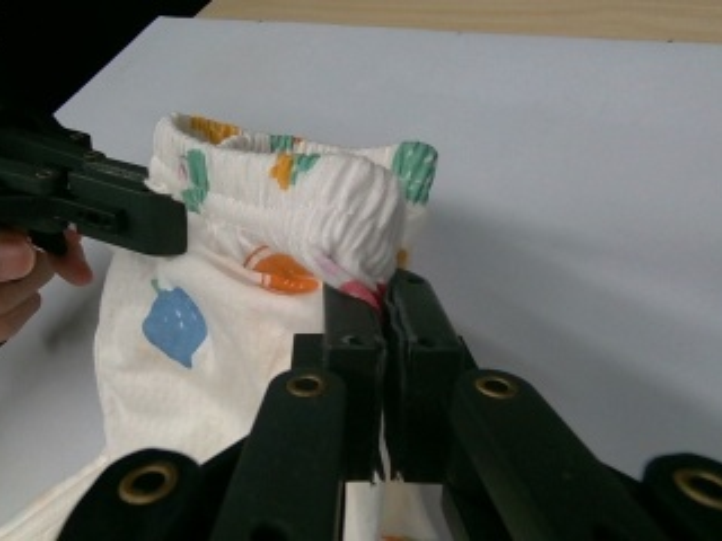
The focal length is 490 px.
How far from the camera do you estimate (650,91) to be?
0.638ft

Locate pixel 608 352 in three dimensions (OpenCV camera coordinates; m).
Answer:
(0.070, 0.024, 0.145)

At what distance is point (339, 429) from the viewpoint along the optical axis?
0.202ft

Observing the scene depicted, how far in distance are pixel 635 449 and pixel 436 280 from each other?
80 millimetres

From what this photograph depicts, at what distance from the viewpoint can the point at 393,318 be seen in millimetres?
87

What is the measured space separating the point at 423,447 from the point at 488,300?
99 millimetres

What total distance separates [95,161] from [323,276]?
11.9cm

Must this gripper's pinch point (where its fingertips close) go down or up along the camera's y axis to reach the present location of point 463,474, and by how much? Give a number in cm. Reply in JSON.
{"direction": "down", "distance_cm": 2.0}

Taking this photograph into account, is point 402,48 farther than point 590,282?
Yes

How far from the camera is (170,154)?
0.487ft

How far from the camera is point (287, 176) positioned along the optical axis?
0.108 metres

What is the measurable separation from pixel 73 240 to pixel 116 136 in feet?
0.725

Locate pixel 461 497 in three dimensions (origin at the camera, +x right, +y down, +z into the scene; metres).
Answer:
(0.014, 0.032, 0.070)

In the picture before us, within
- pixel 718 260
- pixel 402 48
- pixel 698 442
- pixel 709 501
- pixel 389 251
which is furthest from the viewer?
pixel 402 48

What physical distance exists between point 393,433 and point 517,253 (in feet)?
0.365

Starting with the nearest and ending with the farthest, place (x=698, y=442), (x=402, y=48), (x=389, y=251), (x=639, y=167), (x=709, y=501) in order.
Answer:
(x=709, y=501) → (x=389, y=251) → (x=698, y=442) → (x=639, y=167) → (x=402, y=48)

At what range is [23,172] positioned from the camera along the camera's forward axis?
0.150 metres

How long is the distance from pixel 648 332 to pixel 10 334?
0.248 meters

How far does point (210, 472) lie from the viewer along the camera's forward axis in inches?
2.36

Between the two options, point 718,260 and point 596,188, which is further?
point 596,188

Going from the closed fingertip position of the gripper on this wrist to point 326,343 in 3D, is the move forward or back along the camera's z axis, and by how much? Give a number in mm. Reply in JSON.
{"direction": "back", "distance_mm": 35}

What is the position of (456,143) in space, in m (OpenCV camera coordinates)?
(0.042, -0.056, 0.221)

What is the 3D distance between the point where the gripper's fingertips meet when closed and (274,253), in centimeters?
3.0

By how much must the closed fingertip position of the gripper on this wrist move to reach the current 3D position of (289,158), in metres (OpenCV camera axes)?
(-0.015, -0.033, -0.005)

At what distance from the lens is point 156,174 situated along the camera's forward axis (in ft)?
0.510

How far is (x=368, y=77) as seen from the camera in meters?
0.281

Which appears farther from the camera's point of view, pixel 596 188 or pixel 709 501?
pixel 596 188
